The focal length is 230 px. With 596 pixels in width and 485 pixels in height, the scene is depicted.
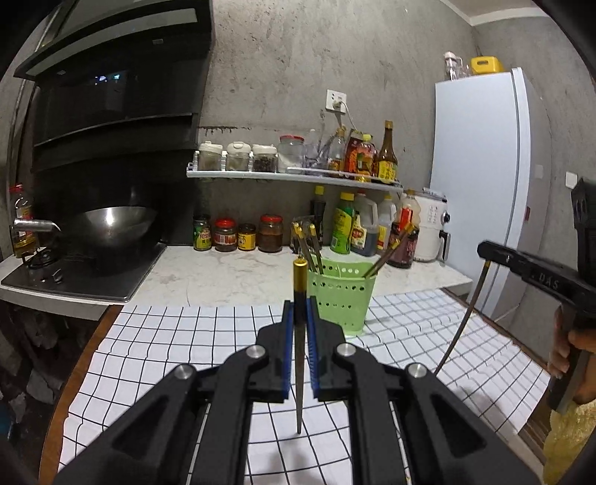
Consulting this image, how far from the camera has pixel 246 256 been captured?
79.0 cm

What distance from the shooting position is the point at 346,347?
0.267ft

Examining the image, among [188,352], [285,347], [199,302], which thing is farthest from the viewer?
[199,302]

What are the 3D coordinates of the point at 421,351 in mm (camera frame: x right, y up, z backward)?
(247, -200, -379)

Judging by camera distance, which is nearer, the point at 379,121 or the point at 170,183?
the point at 170,183

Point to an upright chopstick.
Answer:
(299,373)

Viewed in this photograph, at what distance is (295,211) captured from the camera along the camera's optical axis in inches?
34.95

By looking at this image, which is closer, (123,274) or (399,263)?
(123,274)

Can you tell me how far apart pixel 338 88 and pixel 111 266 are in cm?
104.3

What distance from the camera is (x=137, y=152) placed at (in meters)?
0.62

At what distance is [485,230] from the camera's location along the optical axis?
2.289 ft

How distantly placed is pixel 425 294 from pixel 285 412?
55.1 cm

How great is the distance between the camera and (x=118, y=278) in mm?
499

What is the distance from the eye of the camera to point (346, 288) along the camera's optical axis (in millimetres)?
406

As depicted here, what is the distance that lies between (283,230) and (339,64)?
29.85 inches

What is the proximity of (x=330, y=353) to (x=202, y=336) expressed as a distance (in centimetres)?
37.1

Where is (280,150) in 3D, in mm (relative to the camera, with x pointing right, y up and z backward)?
(-59, 346, -730)

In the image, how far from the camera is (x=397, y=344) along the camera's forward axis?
0.40m
